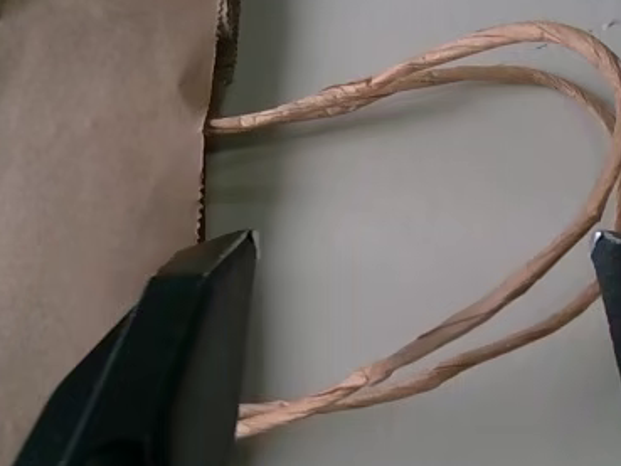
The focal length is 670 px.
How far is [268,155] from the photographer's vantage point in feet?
0.454

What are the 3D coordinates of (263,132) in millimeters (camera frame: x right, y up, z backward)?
(-10, 21, -140)

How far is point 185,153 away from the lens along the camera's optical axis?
0.443ft

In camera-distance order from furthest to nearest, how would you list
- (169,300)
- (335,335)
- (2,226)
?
(2,226) > (335,335) > (169,300)

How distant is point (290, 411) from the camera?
0.346 ft

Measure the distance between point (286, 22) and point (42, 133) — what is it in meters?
0.058

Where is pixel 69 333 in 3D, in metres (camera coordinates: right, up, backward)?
(-0.045, -0.019, -0.127)

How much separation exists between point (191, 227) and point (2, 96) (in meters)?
0.061

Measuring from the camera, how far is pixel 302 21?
146 millimetres

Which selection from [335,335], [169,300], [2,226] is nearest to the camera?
[169,300]

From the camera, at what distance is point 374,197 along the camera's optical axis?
0.127m

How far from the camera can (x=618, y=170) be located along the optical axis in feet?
0.341

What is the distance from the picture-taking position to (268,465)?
0.113 m

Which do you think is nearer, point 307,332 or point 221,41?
point 307,332

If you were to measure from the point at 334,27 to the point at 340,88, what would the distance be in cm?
2.0

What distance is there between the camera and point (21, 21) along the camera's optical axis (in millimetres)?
161

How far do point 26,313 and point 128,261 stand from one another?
0.074 ft

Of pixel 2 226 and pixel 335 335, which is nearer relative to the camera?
pixel 335 335

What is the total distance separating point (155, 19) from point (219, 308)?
94 millimetres

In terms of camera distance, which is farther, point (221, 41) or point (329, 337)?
point (221, 41)

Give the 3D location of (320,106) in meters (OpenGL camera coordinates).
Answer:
(0.002, 0.025, -0.132)

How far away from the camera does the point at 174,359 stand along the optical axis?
0.221 ft

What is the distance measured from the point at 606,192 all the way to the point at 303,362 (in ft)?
0.192
